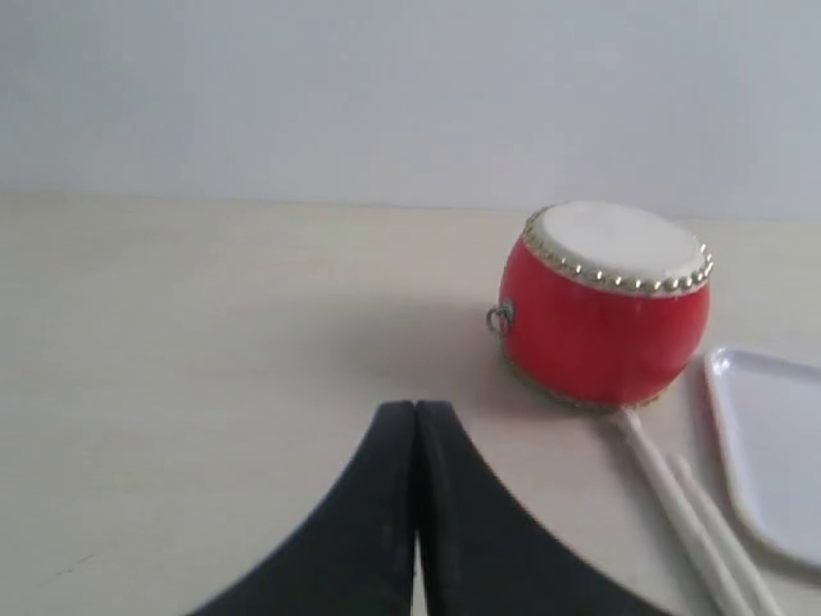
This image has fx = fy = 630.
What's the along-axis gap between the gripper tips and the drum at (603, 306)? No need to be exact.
25 cm
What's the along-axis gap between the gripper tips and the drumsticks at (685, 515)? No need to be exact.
19 cm
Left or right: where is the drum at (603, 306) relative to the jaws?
Right
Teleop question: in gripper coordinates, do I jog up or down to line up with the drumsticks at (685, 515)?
Down
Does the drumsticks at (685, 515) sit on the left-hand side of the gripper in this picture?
No
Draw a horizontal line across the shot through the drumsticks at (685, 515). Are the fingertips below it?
No
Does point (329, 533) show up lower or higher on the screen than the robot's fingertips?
Lower
